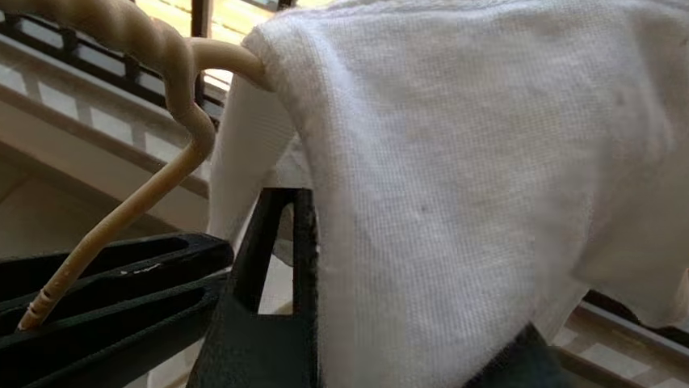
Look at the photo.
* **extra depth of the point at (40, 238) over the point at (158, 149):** 5.9 inches
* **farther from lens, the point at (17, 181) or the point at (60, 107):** the point at (17, 181)
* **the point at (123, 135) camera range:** 32.3 inches
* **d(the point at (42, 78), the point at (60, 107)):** 3.1 inches
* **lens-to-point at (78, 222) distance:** 39.6 inches
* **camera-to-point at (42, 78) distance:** 33.4 inches
